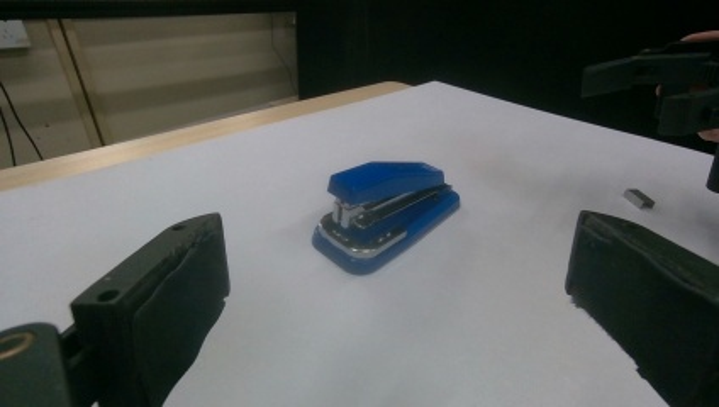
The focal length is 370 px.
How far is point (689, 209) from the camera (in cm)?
34.9
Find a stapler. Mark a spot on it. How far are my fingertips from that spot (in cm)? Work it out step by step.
Where the fingertips would meet: pixel (391, 228), depth ≈ 11.4 cm
Stapler: pixel (395, 199), depth ≈ 27.9 cm
Ahead = object depth - fingertip depth = 27.9 - 11.4 = 16.5 cm
Right of the fingertips ≈ 1.8 cm
Down from the fingertips ≈ -1.1 cm
Total distance = √(ahead² + right² + down²) = √(16.5² + 1.8² + (-1.1)²) = 16.6 cm
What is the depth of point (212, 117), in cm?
161.2
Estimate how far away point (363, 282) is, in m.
0.245
